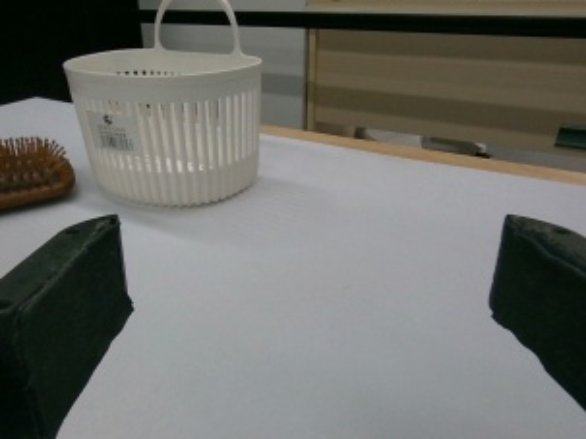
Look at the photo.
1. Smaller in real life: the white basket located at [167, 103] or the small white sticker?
the small white sticker
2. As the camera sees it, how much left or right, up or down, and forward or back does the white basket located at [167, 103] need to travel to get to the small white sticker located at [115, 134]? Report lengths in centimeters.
left 4.2 centimetres, down 1.8 centimetres and forward 1.9 centimetres
